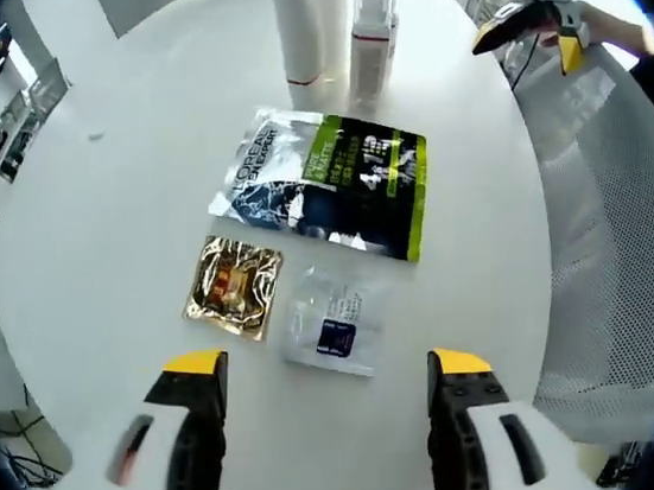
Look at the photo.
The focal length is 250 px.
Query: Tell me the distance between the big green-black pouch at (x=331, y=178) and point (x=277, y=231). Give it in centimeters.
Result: around 5.7 cm
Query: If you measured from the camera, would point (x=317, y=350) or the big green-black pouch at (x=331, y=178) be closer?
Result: point (x=317, y=350)
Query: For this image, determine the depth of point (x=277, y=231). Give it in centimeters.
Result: around 17.5 cm
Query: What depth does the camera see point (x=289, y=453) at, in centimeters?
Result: around 12.8 cm
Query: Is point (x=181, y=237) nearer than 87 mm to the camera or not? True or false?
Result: false
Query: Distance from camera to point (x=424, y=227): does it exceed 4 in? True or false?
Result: true
